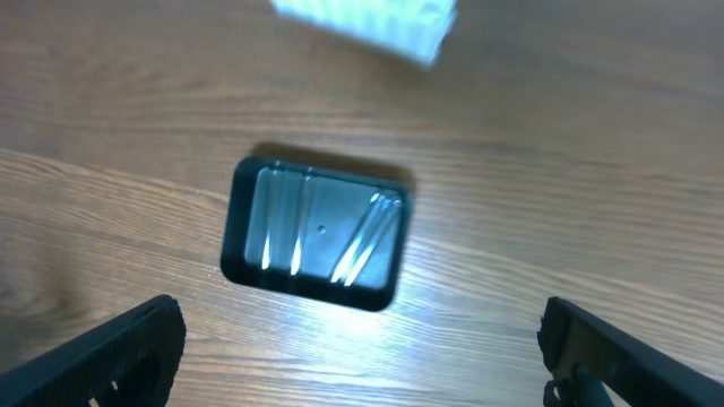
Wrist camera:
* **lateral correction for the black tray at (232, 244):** Left
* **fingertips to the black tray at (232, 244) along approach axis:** 22.4 cm
